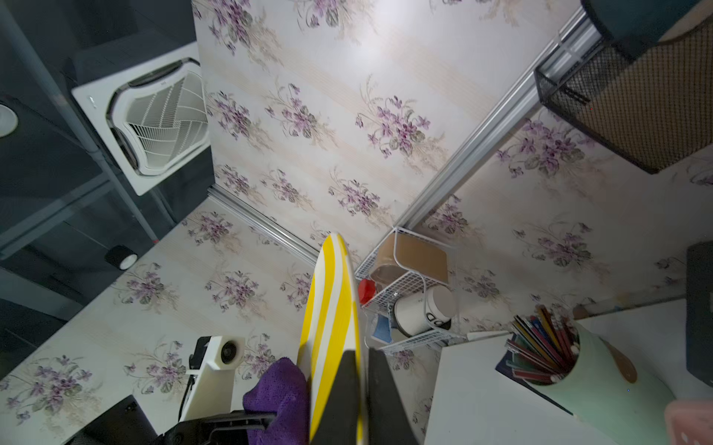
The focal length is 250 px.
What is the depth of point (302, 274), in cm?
83.1
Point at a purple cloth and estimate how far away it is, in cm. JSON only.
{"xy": [280, 394], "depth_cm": 21.0}
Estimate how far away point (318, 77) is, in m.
0.45
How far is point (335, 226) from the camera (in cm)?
73.0
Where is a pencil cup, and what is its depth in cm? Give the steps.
Position in the image: (610, 391)
Edges: (591, 424), (632, 362)
Apparent span = √((632 - 591)² + (424 - 362)²) = 74 px
Real span ≈ 9.5 cm
Depth = focal length × real span / apparent span = 250 × 9.5 / 74 = 32.1 cm
